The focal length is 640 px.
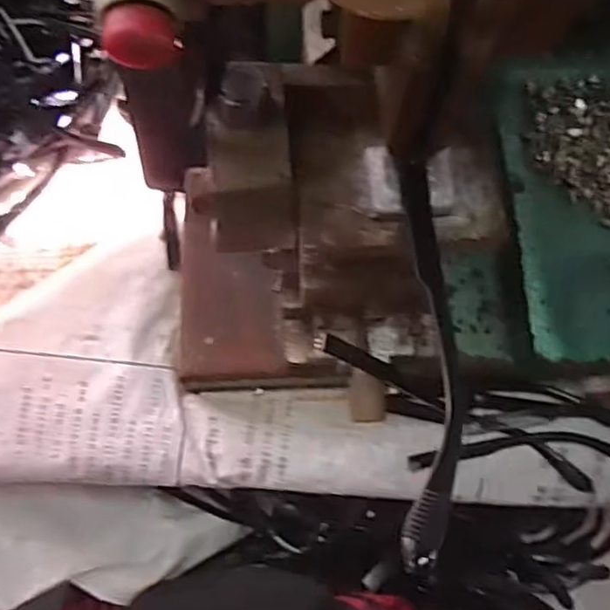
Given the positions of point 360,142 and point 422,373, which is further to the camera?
point 422,373

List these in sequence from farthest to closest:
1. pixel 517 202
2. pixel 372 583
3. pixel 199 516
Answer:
pixel 199 516 → pixel 372 583 → pixel 517 202

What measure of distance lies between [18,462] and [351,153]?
0.974 feet

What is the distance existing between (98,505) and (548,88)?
0.44m

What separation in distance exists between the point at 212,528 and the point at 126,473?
0.399ft

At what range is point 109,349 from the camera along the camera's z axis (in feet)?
1.34

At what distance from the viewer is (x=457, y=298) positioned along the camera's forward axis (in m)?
0.40

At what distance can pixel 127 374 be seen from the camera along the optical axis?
0.41 metres

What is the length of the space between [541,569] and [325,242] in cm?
39.1

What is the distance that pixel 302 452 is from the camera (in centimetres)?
41.3

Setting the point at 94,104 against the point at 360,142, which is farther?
the point at 94,104

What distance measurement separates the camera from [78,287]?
41.9cm

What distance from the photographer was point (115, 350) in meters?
0.41

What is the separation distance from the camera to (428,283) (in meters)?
0.22

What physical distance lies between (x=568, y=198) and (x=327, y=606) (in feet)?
0.96

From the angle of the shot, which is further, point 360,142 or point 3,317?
point 3,317

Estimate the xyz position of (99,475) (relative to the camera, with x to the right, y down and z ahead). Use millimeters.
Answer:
(-128, 105, 408)

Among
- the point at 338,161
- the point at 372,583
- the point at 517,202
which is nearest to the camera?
the point at 338,161

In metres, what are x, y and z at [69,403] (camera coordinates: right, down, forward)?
(-0.147, 0.060, 0.403)

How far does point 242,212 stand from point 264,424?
200mm

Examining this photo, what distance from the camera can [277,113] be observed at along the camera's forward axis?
24.3 cm

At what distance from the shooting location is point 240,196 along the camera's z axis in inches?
9.43

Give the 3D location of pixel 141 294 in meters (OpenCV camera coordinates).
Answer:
(-0.108, -0.008, 0.423)
